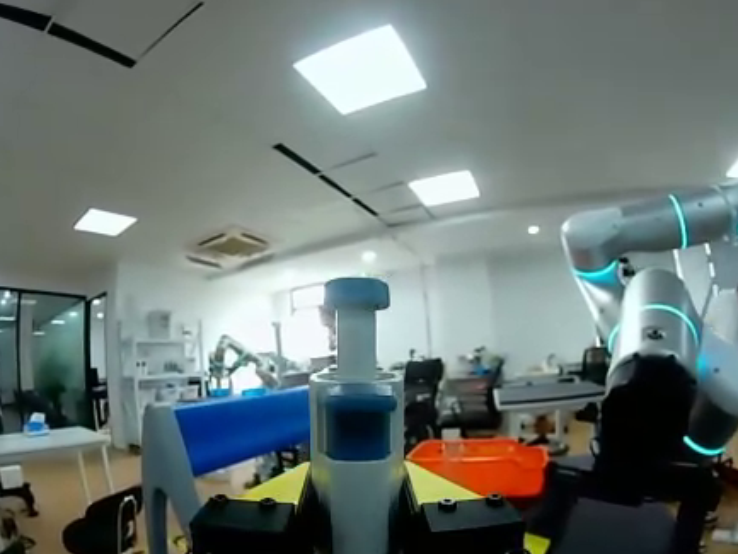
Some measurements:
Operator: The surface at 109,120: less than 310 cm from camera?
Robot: yes
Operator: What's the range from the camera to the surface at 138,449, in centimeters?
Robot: 354.0 cm
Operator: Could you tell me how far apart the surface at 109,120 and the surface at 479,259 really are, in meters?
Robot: 5.057 m
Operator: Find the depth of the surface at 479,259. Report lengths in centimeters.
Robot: 545.3 cm
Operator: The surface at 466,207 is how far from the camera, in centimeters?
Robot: 399.4 cm
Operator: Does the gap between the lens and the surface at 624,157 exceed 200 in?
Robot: no
